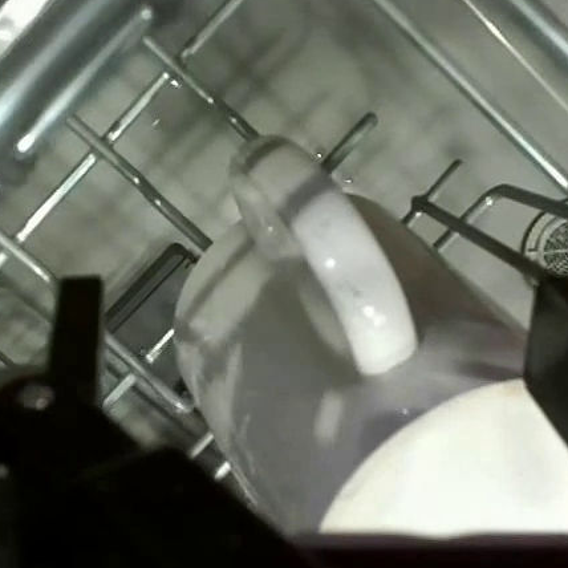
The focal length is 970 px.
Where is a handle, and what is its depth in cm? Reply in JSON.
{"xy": [308, 228], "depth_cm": 20.0}
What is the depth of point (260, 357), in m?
0.239
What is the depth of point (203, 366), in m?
0.267
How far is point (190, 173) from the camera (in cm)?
69.9
